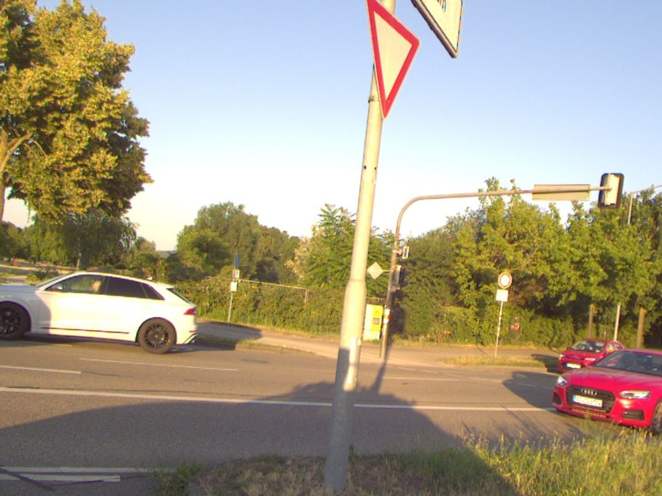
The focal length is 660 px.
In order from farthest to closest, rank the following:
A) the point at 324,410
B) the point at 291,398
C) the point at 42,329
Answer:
the point at 42,329 > the point at 291,398 > the point at 324,410

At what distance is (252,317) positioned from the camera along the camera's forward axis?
1205 inches

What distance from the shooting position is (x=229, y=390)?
35.8ft

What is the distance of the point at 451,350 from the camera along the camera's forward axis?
2998cm

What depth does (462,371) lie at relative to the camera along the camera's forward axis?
841 inches

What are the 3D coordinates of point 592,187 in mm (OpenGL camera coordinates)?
(7508, 1659, -18768)

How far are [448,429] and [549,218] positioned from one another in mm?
25401

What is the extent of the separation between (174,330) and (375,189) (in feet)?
37.9

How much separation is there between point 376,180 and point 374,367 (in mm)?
14340

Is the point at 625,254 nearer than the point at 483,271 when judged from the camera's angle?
Yes

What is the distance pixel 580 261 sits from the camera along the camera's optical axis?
113 feet

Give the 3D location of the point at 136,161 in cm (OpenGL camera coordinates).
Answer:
(-643, 274, -2296)

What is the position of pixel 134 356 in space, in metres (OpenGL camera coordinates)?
(-4.19, -2.26, -14.44)

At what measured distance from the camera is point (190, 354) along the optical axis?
16.4 meters

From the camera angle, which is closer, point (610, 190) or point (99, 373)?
point (99, 373)

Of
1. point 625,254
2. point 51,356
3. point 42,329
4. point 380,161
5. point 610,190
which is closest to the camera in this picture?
point 380,161

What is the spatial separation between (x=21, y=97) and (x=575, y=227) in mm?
25268

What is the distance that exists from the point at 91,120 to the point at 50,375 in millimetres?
11109

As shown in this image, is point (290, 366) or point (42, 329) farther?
point (290, 366)

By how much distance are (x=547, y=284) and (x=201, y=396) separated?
31.9m

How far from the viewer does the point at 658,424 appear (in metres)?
10.6

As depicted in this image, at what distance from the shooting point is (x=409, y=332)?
32.6 m

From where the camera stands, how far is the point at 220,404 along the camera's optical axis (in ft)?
30.0
